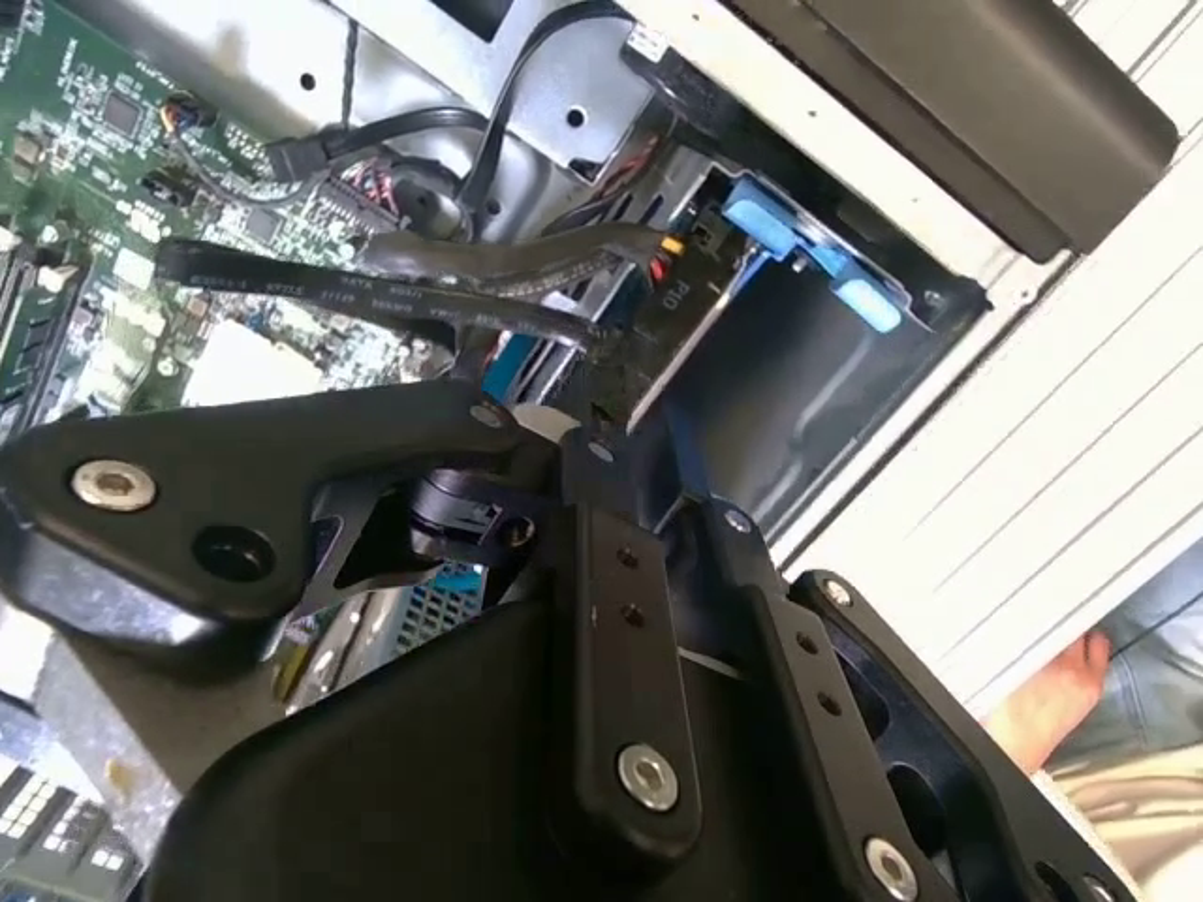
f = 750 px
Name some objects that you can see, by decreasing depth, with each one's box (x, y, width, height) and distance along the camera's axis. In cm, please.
green circuit board: [0, 0, 353, 440]; 28.2 cm
black cable: [165, 130, 162, 79]; 28.0 cm
black cable: [380, 152, 81, 43]; 27.8 cm
black cable: [320, 105, 169, 60]; 26.2 cm
black cable: [539, 118, 140, 119]; 21.8 cm
black cable: [457, 0, 176, 214]; 21.5 cm
blue plastic latch: [724, 177, 182, 157]; 15.8 cm

